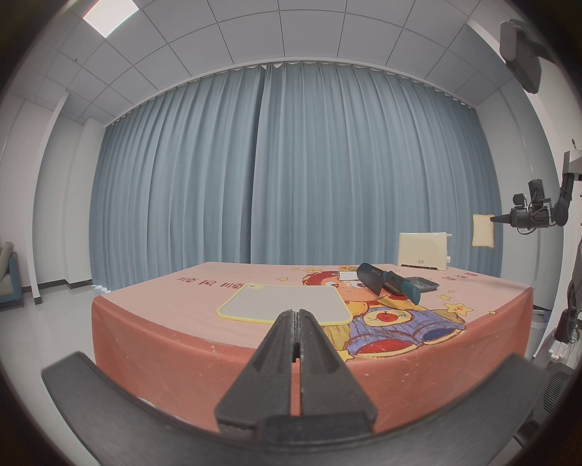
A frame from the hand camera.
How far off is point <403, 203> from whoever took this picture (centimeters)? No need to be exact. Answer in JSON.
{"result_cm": 120}
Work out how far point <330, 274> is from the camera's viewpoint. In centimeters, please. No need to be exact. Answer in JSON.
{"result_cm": 57}
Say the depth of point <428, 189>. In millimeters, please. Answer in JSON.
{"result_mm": 1139}
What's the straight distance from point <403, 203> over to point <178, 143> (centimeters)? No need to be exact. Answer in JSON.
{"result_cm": 231}
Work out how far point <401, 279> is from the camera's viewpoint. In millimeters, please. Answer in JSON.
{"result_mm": 271}
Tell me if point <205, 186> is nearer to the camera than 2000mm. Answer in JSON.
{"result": true}
